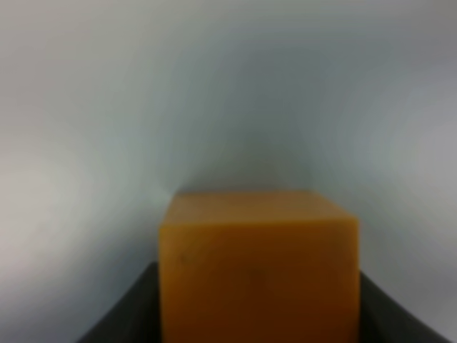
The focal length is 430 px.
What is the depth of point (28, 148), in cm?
11.0
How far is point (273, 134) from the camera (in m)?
0.123
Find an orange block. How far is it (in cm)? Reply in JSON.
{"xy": [257, 258], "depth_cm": 9.4}
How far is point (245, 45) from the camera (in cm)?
12.1
